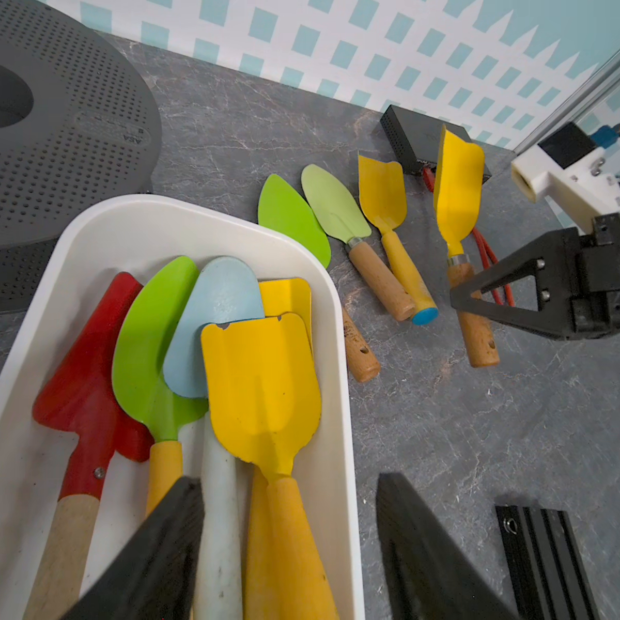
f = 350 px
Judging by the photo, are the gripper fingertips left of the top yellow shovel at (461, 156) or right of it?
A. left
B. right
A.
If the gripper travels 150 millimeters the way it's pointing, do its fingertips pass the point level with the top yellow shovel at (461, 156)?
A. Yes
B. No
B.
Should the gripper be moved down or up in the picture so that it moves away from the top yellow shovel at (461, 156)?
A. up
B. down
B.
